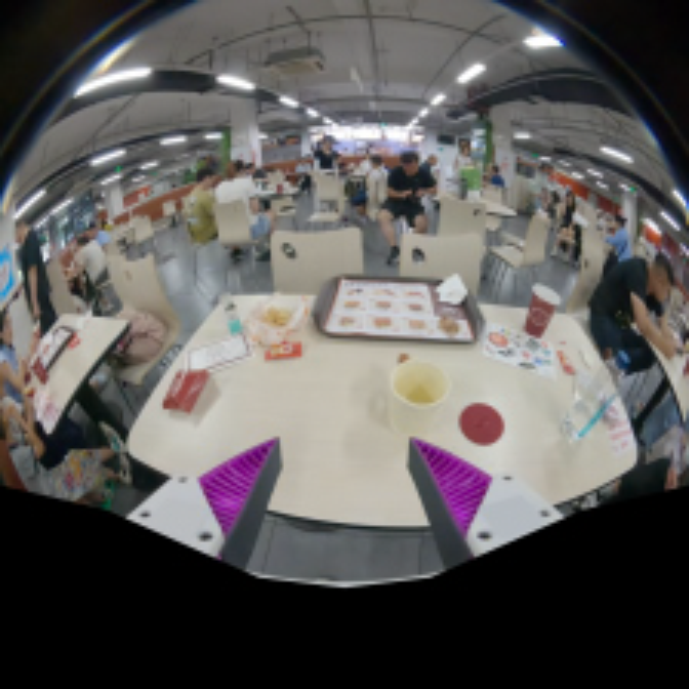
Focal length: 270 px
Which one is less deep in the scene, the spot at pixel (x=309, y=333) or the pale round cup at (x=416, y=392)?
It's the pale round cup at (x=416, y=392).

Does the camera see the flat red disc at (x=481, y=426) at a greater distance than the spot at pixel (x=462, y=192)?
No

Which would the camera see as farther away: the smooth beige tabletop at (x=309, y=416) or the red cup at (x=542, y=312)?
Looks like the red cup.

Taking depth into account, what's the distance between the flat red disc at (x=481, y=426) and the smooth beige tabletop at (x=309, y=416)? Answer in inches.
Close to 12.2in.

